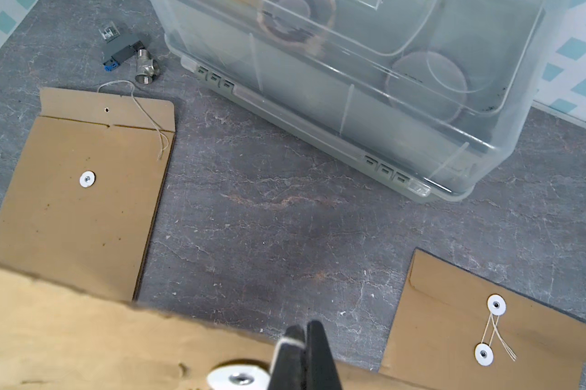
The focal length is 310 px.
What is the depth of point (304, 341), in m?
0.091
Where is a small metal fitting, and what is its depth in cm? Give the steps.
Position in the image: (146, 71)
Endpoints: (146, 84), (148, 51)
Span in the image = √((148 - 146)² + (84 - 51)²) = 33 px
Actual span ≈ 5.5 cm
Depth = focal length · actual span / span in the image = 310 · 5.5 / 33 = 51.7 cm
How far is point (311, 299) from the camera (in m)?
0.430
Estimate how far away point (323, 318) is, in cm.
42.4
